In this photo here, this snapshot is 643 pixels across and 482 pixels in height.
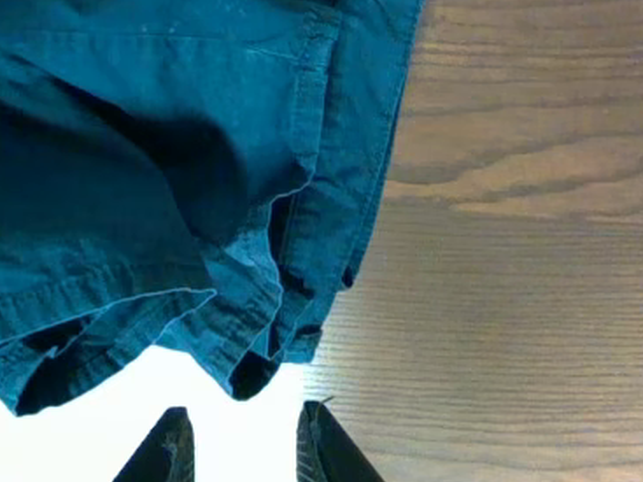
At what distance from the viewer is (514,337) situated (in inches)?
14.25

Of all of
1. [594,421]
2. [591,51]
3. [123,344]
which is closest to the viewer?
[123,344]

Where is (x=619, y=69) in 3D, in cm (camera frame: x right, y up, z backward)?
(15.7, 9.2, -32.7)

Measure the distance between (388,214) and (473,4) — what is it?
4.71 inches

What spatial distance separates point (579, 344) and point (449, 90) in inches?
6.84

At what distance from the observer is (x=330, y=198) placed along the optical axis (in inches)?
11.85

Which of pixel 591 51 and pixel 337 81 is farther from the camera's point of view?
pixel 591 51

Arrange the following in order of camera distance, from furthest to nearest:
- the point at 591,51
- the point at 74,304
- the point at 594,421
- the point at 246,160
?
the point at 594,421 → the point at 591,51 → the point at 246,160 → the point at 74,304

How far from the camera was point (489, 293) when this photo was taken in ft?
1.160

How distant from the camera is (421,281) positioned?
34.8cm

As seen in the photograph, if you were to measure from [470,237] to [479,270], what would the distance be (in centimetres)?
2.1

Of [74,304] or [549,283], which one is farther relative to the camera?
[549,283]

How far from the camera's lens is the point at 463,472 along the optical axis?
38.4 centimetres

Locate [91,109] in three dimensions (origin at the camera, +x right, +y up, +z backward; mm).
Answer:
(-103, 59, -244)

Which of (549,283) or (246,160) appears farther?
(549,283)

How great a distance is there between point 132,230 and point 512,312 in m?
0.239

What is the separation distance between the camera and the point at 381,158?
308 millimetres

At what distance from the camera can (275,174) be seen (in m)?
0.272

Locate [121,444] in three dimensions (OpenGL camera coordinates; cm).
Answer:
(-13.2, -13.4, -36.1)

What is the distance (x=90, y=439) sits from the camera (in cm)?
35.8

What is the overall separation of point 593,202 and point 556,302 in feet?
0.202

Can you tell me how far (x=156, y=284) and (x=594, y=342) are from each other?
27.8cm

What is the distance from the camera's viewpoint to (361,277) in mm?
344
